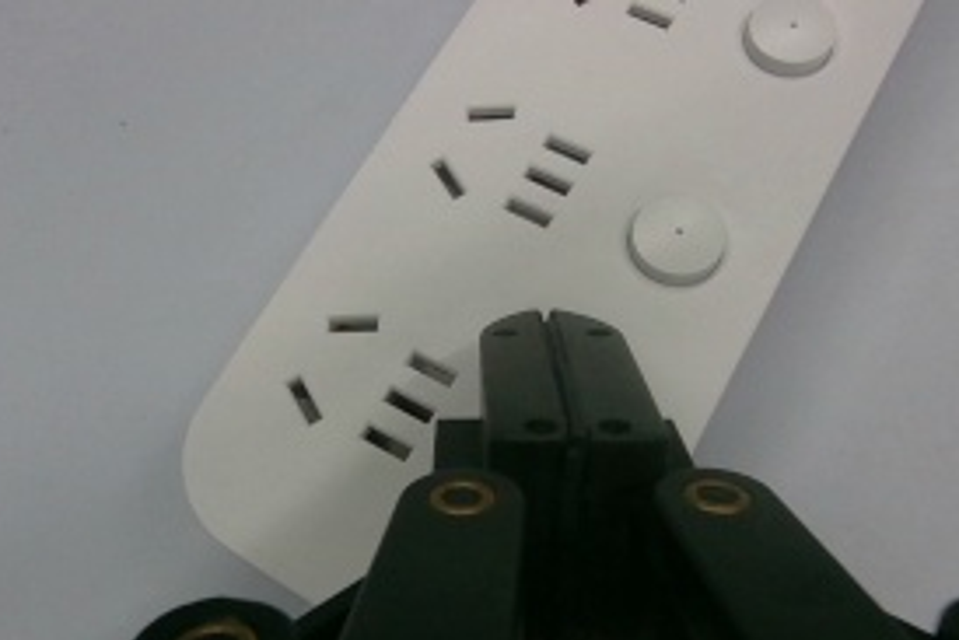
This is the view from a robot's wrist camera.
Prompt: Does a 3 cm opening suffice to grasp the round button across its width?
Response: Yes.

